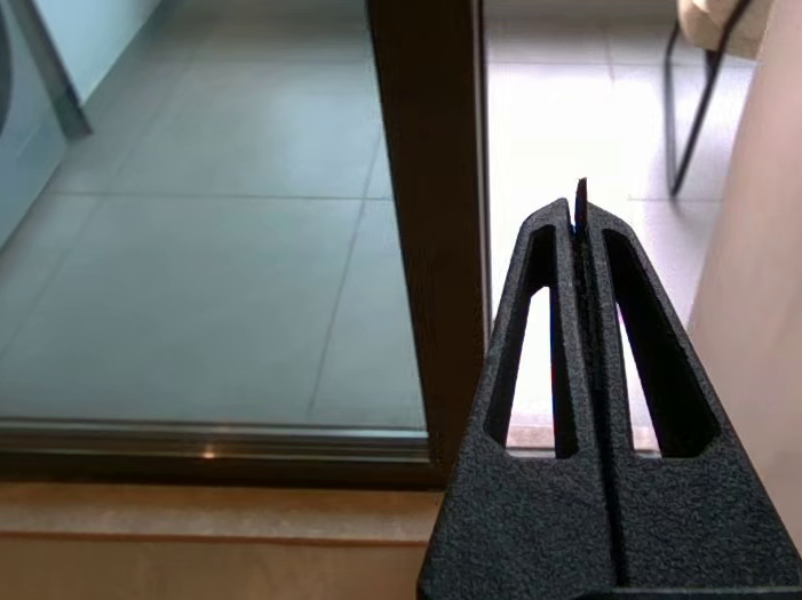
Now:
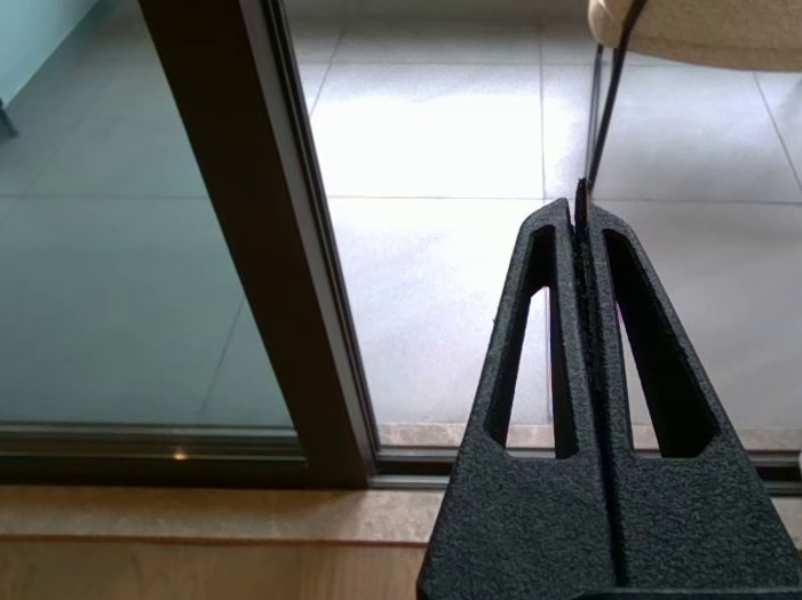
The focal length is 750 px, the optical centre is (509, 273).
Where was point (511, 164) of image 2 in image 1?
[591, 164]
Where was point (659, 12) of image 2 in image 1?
[762, 13]
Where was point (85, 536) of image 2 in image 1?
[210, 536]
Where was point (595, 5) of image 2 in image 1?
[688, 6]
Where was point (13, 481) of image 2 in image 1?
[131, 481]
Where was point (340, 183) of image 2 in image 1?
hidden
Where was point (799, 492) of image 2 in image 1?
out of view
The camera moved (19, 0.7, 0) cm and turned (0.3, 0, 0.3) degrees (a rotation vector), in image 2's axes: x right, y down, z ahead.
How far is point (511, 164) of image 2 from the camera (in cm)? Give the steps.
Match in image 1: (591, 164)
Lens distortion: small
Corrected for the turn = (591, 164) rotated by (-0.3, 0, -0.3) degrees = (590, 168)
Shift in x = 590 - 511 = 79 px
Pixels from centre = 590 - 509 = 81 px
Depth = (focal length * move right - pixels from centre * move ahead) / shift = (750 * 19 - 81 * 0) / 79 = (14250 - 0) / 79 = 14250 / 79 = 180.4 cm
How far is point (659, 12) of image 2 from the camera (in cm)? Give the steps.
Match in image 1: (762, 13)
Lens distortion: small
Corrected for the turn = (762, 13) rotated by (-0.3, 0, -0.3) degrees = (760, 16)
Shift in x = 760 - 659 = 101 px
Pixels from centre = 760 - 509 = 251 px
Depth = (focal length * move right - pixels from centre * move ahead) / shift = (750 * 19 - 251 * 0) / 101 = (14250 - 0) / 101 = 14250 / 101 = 141.1 cm
